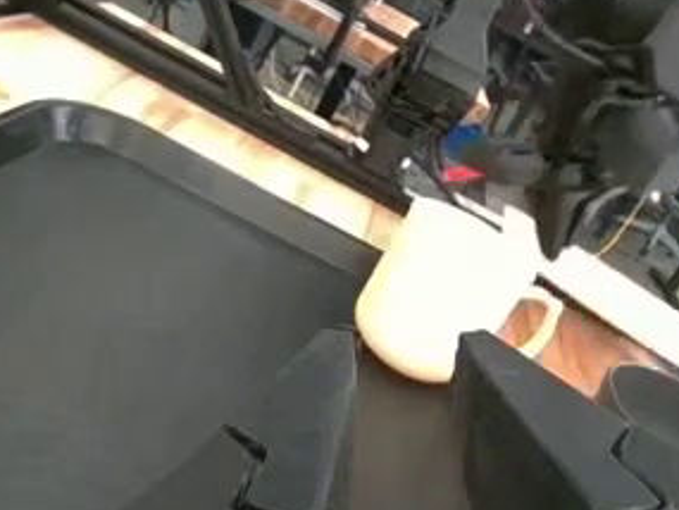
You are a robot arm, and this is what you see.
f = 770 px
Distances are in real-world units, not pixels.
Based on this photo, what's the distance between the spot at column 308, row 415 and the spot at column 210, row 194? A rough figure will do.
=> 502 millimeters
Measure the straight-line distance from the spot at column 644, row 103 to the spot at column 203, row 489. A rough figure will do.
=> 475 millimeters
Compute the depth of the spot at column 210, row 194 in camera coordinates. A rough figure will do.
=> 568 millimeters
